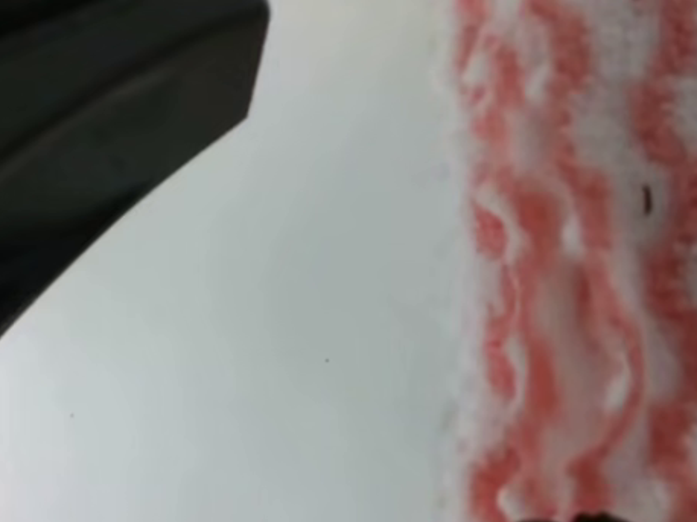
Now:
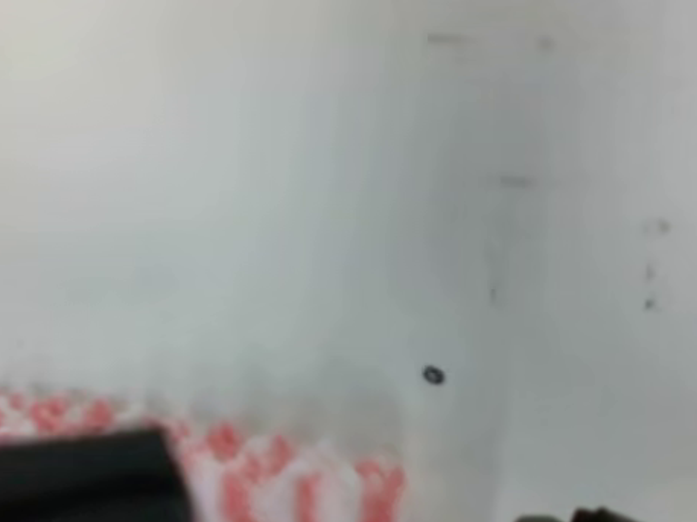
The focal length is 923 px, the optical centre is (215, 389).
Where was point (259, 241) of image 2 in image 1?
out of view
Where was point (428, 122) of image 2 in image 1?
out of view
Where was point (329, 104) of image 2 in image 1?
out of view
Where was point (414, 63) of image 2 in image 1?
out of view
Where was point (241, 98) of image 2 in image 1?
out of view
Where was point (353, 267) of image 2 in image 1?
out of view
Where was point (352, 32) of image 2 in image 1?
out of view
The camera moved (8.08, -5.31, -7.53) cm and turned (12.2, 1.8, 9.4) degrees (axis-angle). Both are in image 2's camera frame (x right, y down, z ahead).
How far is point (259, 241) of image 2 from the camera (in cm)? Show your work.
Match in image 1: out of view, so can't triangulate
Depth by eye ≈ 18.5 cm
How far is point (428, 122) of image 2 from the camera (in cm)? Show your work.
Match in image 1: out of view, so can't triangulate
Depth by eye ≈ 17.0 cm
